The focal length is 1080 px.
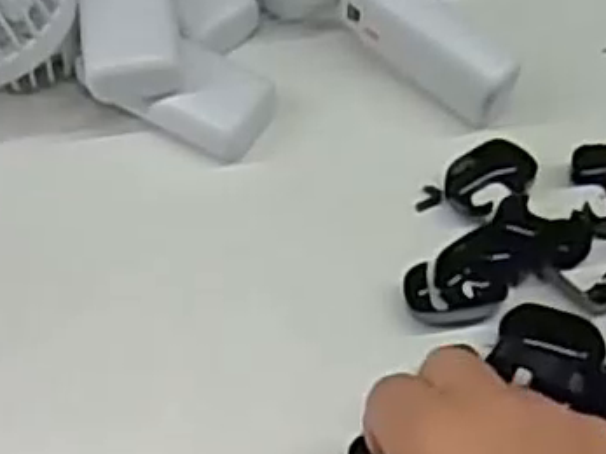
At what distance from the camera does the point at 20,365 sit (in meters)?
0.471

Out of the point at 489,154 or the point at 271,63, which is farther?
the point at 271,63

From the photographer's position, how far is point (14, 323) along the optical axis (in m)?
0.482

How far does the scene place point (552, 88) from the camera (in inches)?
21.20

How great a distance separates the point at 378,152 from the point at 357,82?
0.149 feet

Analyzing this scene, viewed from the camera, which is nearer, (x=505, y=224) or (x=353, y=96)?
(x=505, y=224)

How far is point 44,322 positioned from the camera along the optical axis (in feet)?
1.584

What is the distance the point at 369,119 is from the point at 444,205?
63 mm

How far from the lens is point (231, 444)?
17.40 inches

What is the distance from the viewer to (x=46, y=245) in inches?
19.79

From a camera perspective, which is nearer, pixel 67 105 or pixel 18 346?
pixel 18 346

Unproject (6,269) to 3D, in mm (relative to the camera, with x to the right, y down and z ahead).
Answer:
(-135, 20, 496)

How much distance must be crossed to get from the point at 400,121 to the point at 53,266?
0.179 meters

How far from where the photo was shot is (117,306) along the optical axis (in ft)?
1.606

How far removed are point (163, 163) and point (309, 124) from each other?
0.243 ft

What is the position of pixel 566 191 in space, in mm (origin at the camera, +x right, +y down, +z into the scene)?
(121, -16, 494)

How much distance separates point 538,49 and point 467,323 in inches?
6.60

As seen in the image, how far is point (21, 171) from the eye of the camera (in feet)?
1.715

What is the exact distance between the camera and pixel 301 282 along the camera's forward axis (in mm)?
492

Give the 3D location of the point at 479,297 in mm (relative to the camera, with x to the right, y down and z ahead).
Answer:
(77, 31, 471)
